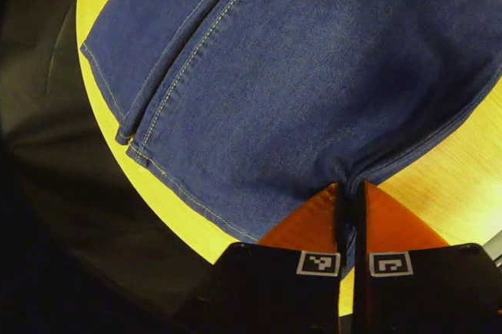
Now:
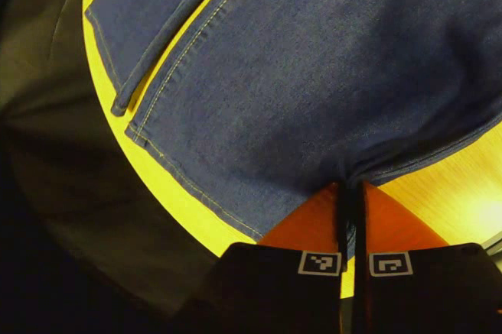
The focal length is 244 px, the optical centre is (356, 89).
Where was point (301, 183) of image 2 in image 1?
[300, 184]
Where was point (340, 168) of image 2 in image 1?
[338, 168]
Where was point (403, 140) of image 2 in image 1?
[395, 132]
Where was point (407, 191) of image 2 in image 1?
[408, 184]
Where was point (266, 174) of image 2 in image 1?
[267, 182]
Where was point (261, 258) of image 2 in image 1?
on the gripper
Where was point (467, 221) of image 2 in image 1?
[476, 210]
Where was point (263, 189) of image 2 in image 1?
[265, 198]
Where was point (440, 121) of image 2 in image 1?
[427, 109]
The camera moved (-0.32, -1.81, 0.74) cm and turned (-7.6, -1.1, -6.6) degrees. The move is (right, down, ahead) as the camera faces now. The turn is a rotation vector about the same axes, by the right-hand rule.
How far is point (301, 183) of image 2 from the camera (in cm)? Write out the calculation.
Match in image 1: (300, 184)
Lens distortion: too large to triangulate
Depth by eye: about 12.5 cm
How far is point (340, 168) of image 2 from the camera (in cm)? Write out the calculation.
Match in image 1: (338, 168)
Lens distortion: too large to triangulate
Depth by eye: about 12.3 cm
